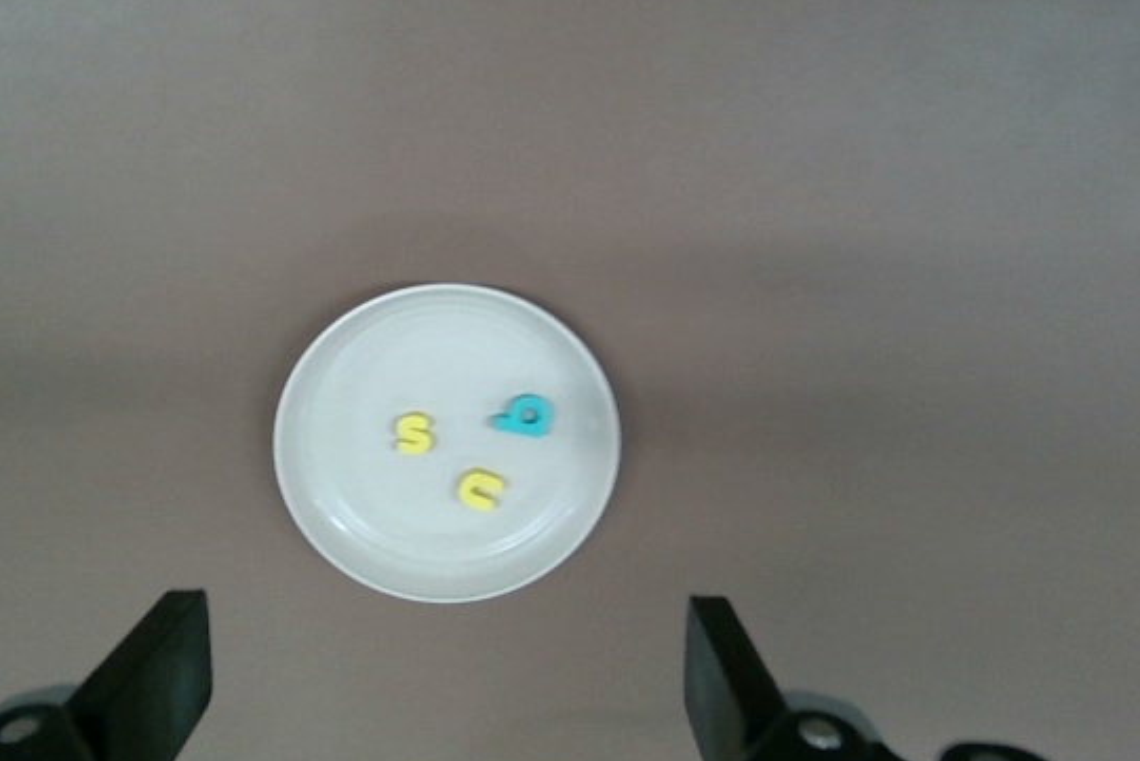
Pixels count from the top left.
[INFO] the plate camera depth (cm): 48.9
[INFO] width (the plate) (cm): 19.8
